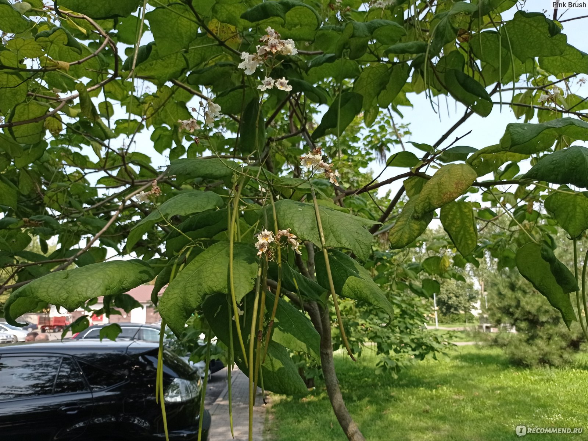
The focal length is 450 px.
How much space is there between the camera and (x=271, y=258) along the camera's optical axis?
732 mm

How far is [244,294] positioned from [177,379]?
12.6 feet

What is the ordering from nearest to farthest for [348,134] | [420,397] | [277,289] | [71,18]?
[277,289] → [71,18] → [348,134] → [420,397]

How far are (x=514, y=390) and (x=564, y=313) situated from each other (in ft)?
23.1

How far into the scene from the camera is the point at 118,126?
252 cm

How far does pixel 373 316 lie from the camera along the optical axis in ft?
20.5

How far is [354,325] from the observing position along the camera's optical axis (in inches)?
217

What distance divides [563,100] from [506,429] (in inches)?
175

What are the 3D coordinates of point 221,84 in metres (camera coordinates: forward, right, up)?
(1.21, -0.19, 0.37)

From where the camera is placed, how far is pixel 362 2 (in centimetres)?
141

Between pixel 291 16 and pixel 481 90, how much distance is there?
453mm

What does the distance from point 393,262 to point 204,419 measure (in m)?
2.38

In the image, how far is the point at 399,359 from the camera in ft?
21.4

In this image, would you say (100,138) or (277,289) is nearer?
(277,289)

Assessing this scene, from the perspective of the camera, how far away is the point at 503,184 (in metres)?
0.90

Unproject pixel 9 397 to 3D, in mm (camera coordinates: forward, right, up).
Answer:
(3541, -2241, -1396)

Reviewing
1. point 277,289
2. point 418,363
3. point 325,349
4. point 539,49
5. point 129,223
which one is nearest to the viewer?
point 277,289

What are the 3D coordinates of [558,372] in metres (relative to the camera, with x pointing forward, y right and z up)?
(8.21, 4.83, -2.77)

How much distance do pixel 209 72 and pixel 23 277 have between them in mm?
1111

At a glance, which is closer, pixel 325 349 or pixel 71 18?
pixel 71 18

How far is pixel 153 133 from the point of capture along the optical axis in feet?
7.66

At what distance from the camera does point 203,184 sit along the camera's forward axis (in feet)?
7.09

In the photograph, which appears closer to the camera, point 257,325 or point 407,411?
point 257,325
